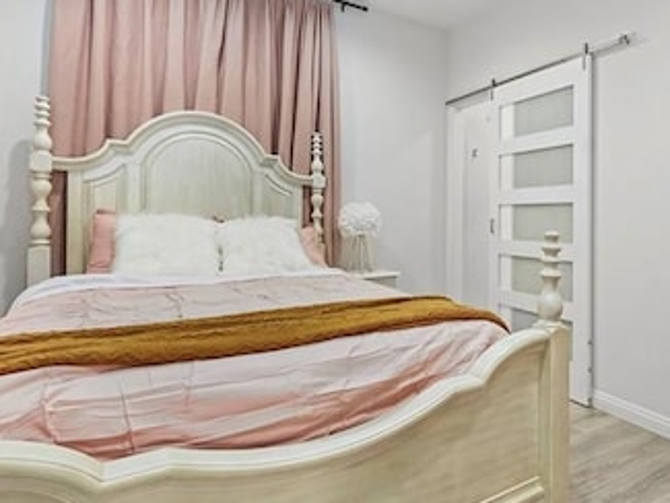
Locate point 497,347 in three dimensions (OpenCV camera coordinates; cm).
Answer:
(50, 28, 140)

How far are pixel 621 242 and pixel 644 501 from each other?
126 centimetres

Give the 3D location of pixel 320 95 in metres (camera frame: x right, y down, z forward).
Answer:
(-0.06, -1.12, 3.44)

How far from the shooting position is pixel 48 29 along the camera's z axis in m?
2.97

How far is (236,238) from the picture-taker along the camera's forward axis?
2903 mm

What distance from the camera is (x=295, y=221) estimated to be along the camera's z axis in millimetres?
3318

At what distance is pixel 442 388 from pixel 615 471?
127 centimetres

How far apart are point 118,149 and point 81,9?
778 millimetres

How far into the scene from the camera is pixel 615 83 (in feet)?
7.65

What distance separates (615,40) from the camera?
90.6 inches

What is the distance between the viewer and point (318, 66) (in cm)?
340

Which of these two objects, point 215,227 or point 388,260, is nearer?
point 215,227

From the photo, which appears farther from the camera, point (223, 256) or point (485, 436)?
point (223, 256)

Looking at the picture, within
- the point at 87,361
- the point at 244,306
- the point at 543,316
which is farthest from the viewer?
the point at 244,306

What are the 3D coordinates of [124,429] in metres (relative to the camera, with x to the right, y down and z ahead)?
(-0.39, 0.34, 1.12)

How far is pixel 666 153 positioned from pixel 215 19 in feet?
9.07

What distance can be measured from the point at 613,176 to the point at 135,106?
2786mm

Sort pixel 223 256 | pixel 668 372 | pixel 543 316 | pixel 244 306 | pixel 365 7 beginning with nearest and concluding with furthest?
pixel 543 316, pixel 244 306, pixel 668 372, pixel 223 256, pixel 365 7

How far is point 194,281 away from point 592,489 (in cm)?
195

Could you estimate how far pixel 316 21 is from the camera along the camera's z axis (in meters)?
3.36

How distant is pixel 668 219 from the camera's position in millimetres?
2093

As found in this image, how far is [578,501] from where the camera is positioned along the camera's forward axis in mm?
1792
